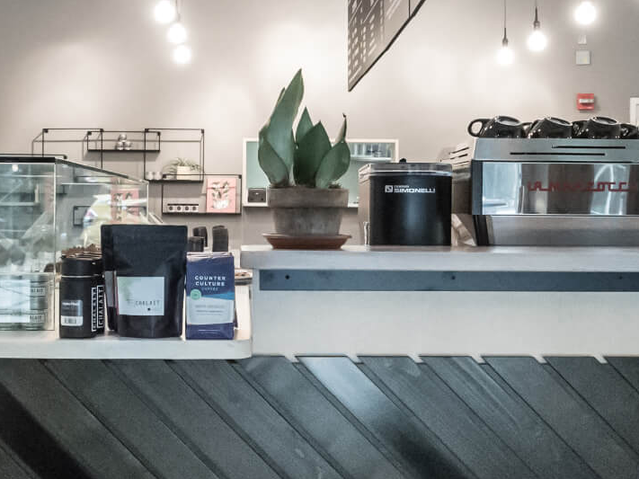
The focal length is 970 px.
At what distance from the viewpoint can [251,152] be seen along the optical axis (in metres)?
8.20

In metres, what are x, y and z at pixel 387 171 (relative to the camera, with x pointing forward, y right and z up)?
(2.40, 0.17, 0.17)

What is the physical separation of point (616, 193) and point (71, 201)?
1.73m

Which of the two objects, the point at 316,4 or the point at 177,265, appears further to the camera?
the point at 316,4

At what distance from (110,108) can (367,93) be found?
217cm

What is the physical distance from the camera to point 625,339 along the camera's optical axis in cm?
219

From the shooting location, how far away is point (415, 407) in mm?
2145

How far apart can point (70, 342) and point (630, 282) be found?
1220 mm

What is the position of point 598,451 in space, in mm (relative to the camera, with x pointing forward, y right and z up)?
(2185, 610, -466)

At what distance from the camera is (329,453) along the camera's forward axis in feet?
6.99

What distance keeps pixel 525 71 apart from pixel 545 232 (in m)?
5.48

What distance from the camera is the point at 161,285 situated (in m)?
2.13

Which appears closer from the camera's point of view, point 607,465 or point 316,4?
point 607,465

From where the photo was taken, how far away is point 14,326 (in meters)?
2.15

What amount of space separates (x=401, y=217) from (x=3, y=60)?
6.53m

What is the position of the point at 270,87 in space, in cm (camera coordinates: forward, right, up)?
(818, -43, 129)

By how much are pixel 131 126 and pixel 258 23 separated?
4.54 ft

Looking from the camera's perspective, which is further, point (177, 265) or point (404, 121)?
point (404, 121)

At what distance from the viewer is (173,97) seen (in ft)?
26.7

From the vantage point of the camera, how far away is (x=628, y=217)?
3199 mm

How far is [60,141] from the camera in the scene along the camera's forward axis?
8.11 meters
